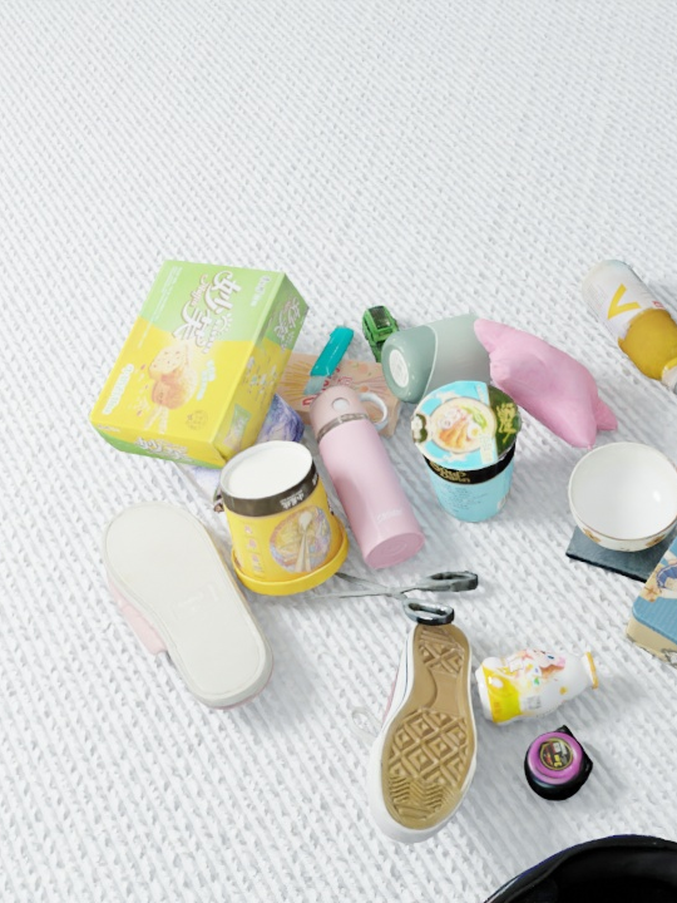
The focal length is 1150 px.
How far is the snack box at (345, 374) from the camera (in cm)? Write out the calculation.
Opposite edges: (276, 388), (400, 407)
True size across the view ≈ 14.2 cm
Size in the image = √((400 - 276)² + (407 - 388)²) = 125 px
Depth = focal length × true size / size in the image = 1150 × 14.2 / 125 = 130.6 cm
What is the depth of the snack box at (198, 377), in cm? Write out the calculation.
Opposite edges: (237, 267), (160, 458)
True size across the view ≈ 21.5 cm
Size in the image = √((237 - 160)² + (458 - 267)²) = 206 px
Depth = focal length × true size / size in the image = 1150 × 21.5 / 206 = 120.0 cm
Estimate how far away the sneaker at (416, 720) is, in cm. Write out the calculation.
Opposite edges: (459, 627), (387, 837)
True size across the view ≈ 19.6 cm
Size in the image = √((459 - 387)² + (837 - 627)²) = 222 px
Depth = focal length × true size / size in the image = 1150 × 19.6 / 222 = 101.5 cm
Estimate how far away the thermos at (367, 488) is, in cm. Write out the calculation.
Opposite edges: (323, 389), (400, 564)
True size across the view ≈ 19.9 cm
Size in the image = √((400 - 323)² + (564 - 389)²) = 191 px
Depth = focal length × true size / size in the image = 1150 × 19.9 / 191 = 119.8 cm
